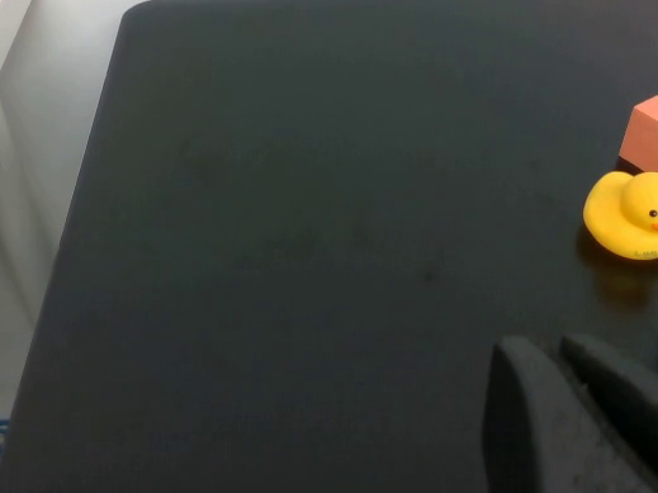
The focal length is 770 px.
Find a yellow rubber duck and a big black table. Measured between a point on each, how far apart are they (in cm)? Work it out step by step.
Yellow rubber duck: at (623, 217), depth ≈ 43.2 cm
Big black table: at (329, 214), depth ≈ 48.6 cm
Gap in the image plane ≈ 15.8 cm
Depth gap = 48.6 - 43.2 = 5.4 cm
Distance = sqrt(gap in the image plane^2 + depth gap^2) = sqrt(15.8^2 + 5.4^2) = 16.7 cm
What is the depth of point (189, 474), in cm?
35.7
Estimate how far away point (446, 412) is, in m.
0.372
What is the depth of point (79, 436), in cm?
37.6
